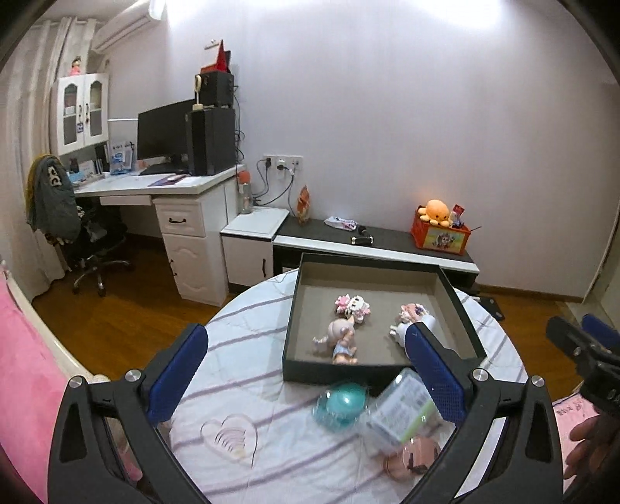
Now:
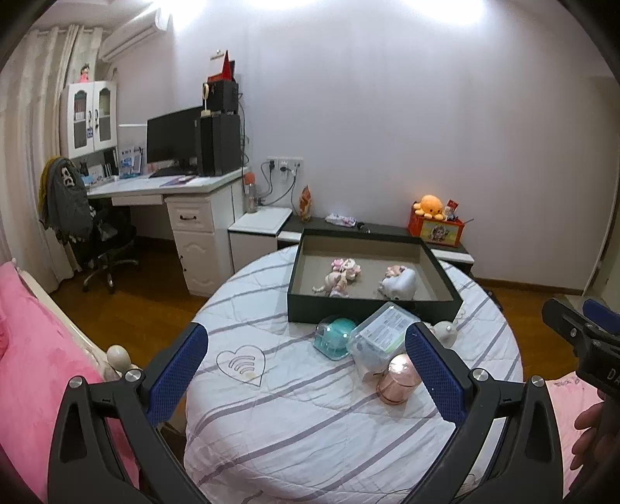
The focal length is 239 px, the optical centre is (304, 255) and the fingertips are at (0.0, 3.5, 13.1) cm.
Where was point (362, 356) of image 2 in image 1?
[372, 438]
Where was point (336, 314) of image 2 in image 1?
[341, 379]
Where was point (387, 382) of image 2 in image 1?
[398, 464]
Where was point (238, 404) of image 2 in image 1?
[229, 484]
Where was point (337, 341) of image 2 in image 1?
[343, 415]
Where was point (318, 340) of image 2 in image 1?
[320, 412]
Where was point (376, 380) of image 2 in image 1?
[384, 455]
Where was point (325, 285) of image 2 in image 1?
[328, 336]
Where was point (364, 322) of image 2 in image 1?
[377, 399]
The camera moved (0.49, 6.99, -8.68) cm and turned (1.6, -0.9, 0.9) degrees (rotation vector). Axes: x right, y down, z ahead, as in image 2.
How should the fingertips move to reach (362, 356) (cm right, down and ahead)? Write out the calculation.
In image 1: (372, 438)
Lens distortion: too large to triangulate
Estimated depth ≈ 25.6 cm
Right of the camera ≈ 6.8 cm
Down from the camera ≈ 11.9 cm
Offset = (right, down, depth) - fingertips = (6.8, 11.9, 25.6) - (0.0, 3.5, 13.1) = (6.8, 8.4, 12.5) cm
Between the fingers? no
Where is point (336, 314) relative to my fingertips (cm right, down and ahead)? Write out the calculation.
In image 1: (341, 379)
Lens distortion: too large to triangulate
Estimated depth ≈ 34.3 cm
Right of the camera ≈ 4.7 cm
Down from the camera ≈ 8.7 cm
Offset = (right, down, depth) - fingertips = (4.7, 8.7, 34.3) - (0.0, 3.5, 13.1) = (4.7, 5.2, 21.2) cm
Between the fingers? no
